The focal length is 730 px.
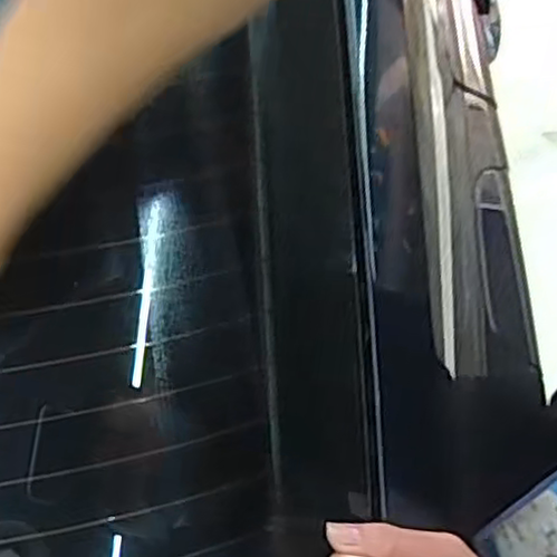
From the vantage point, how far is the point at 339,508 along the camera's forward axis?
80.2cm

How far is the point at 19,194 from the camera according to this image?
0.31m

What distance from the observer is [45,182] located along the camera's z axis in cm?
31.6

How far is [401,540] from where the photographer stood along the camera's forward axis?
374mm

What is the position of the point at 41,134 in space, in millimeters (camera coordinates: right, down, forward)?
(-100, -60, 310)

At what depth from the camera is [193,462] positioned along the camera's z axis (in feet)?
2.63

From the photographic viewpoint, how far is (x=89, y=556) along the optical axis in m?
0.72

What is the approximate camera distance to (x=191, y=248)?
41.4 centimetres

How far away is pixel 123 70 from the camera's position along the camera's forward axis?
325 mm

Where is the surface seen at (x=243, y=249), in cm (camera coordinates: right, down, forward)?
(-2.1, -1.4, 42.4)

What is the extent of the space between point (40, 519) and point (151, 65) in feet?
1.84

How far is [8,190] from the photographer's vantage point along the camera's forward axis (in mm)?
306

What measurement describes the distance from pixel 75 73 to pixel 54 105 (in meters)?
0.02

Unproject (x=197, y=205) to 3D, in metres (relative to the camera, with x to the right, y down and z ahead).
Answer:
(-0.047, -0.039, 0.423)
